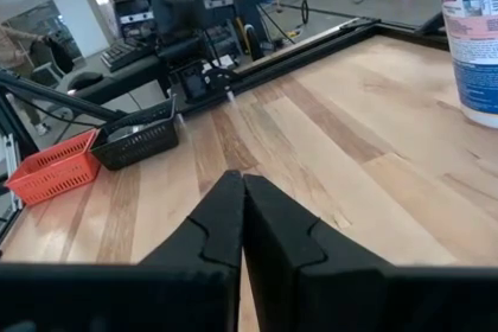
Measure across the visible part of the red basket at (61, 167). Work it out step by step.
Physical span ≈ 14.5 cm
Edge pixels: (12, 189), (91, 155)
Apparent span = √((91 - 12)² + (189 - 155)²) = 86 px
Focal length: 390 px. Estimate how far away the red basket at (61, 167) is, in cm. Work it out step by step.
Distance from the camera = focal length × physical span / apparent span = 390 × 14.5 / 86 = 65.8 cm
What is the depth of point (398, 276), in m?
0.035
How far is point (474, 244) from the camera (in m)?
0.270
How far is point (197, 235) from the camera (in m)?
0.068
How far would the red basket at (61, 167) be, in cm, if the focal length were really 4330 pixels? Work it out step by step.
Distance from the camera = focal length × physical span / apparent span = 4330 × 14.5 / 86 = 730.1 cm
